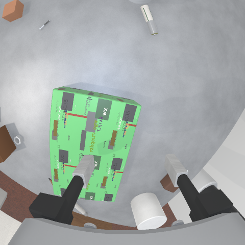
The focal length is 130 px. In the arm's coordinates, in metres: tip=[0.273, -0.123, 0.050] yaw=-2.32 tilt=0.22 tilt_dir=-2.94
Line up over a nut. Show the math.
Nut: pixel (16, 140)
Spot straight below the gripper: (124, 147)
Error right in the picture ≈ -0.165 m
Error up in the picture ≈ 0.000 m
Picture right, in the arm's axes = (cos(yaw), sin(yaw)) = (cos(-2.32), sin(-2.32)) = (-0.681, -0.732)
Picture up, in the arm's axes = (-sin(yaw), cos(yaw)) = (0.732, -0.681)
Move = error right * picture right + error up * picture up = -0.165 * (-0.681, -0.732) + 0.000 * (0.732, -0.681) = (0.112, 0.121) m
Goal = tip + move = (0.273, -0.123) + (0.112, 0.121) = (0.385, -0.002) m
Distance to move = sqrt(0.112^2 + 0.121^2) = 0.165 m
Lined up before the move (within 0.02 m)? 0.165 >= 0.02, so no
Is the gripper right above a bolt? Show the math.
Bolt: pixel (43, 25)
Spot straight below the gripper: (124, 147)
Error right in the picture ≈ -0.100 m
Error up in the picture ≈ 0.156 m
Picture right, in the arm's axes = (cos(yaw), sin(yaw)) = (cos(-2.32), sin(-2.32)) = (-0.681, -0.732)
Picture up, in the arm's axes = (-sin(yaw), cos(yaw)) = (0.732, -0.681)
Move = error right * picture right + error up * picture up = -0.100 * (-0.681, -0.732) + 0.156 * (0.732, -0.681) = (0.182, -0.033) m
Goal = tip + move = (0.273, -0.123) + (0.182, -0.033) = (0.455, -0.156) m
Distance to move = sqrt(0.182^2 + (-0.033)^2) = 0.185 m
Lined up (within 0.02 m)? 0.185 >= 0.02, so no
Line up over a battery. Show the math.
Battery: pixel (149, 20)
Spot straight below the gripper: (124, 147)
Error right in the picture ≈ 0.036 m
Error up in the picture ≈ 0.155 m
Picture right, in the arm's axes = (cos(yaw), sin(yaw)) = (cos(-2.32), sin(-2.32)) = (-0.681, -0.732)
Picture up, in the arm's axes = (-sin(yaw), cos(yaw)) = (0.732, -0.681)
Move = error right * picture right + error up * picture up = 0.036 * (-0.681, -0.732) + 0.155 * (0.732, -0.681) = (0.089, -0.132) m
Goal = tip + move = (0.273, -0.123) + (0.089, -0.132) = (0.362, -0.255) m
Distance to move = sqrt(0.089^2 + (-0.132)^2) = 0.159 m
Lined up before the move (within 0.02 m)? 0.159 >= 0.02, so no
